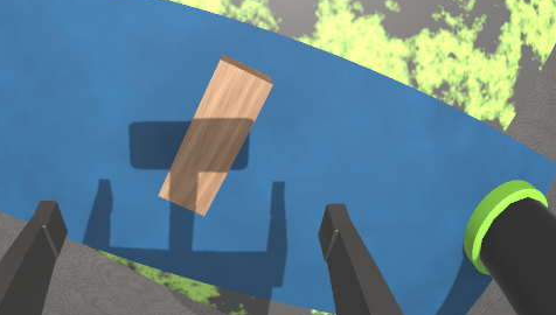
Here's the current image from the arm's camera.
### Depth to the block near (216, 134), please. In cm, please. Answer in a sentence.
Looking through the camera, the block near (216, 134) is about 22 centimetres away.

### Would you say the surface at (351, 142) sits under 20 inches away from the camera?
yep

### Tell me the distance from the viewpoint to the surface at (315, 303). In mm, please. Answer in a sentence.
Measured from the camera, the surface at (315, 303) is 318 millimetres away.

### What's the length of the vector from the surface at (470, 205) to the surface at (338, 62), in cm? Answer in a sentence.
The distance separating the surface at (470, 205) and the surface at (338, 62) is roughly 17 centimetres.

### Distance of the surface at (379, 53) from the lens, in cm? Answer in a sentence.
The range from the camera to the surface at (379, 53) is 24 centimetres.

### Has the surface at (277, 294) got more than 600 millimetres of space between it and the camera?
nope

